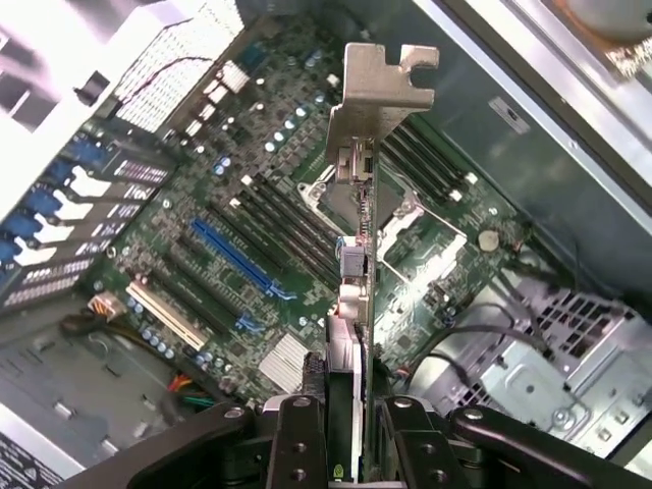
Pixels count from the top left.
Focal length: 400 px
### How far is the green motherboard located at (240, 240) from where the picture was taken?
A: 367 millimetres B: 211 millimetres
A

